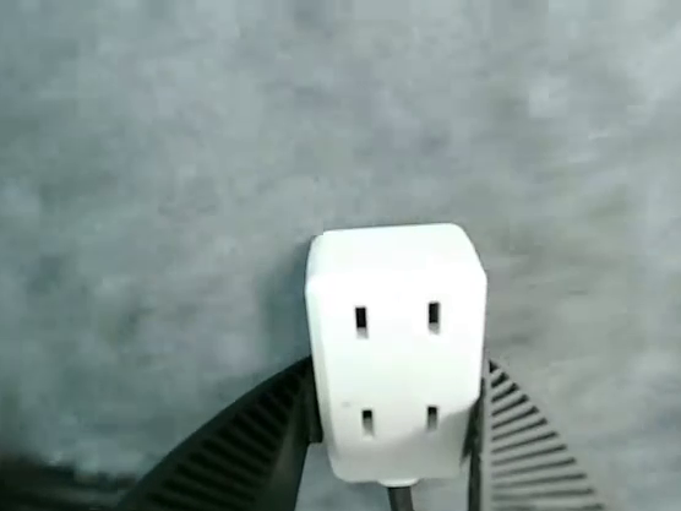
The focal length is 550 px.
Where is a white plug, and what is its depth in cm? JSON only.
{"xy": [395, 293], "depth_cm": 9.1}
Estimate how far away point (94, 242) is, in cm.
10.6
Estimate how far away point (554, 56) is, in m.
0.091
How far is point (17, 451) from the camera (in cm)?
13.0
